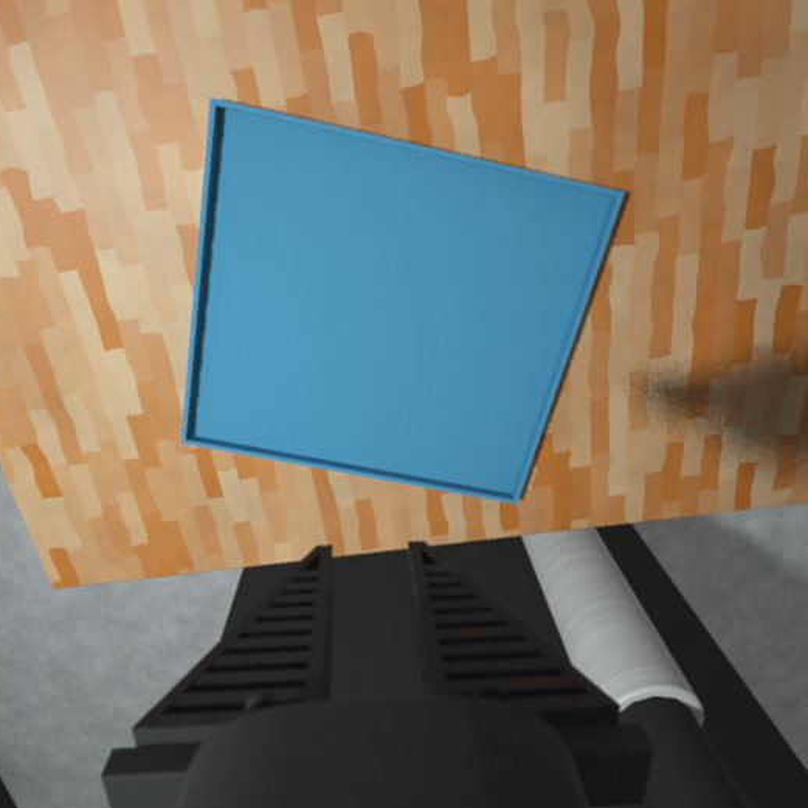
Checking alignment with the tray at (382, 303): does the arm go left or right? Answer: From what I can see, right.
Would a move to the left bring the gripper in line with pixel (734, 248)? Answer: no
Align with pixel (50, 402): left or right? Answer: Left, no doubt.
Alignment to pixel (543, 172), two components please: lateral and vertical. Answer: The offset is 111mm to the right and 93mm up.
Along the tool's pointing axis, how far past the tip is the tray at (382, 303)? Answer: Approx. 270mm.
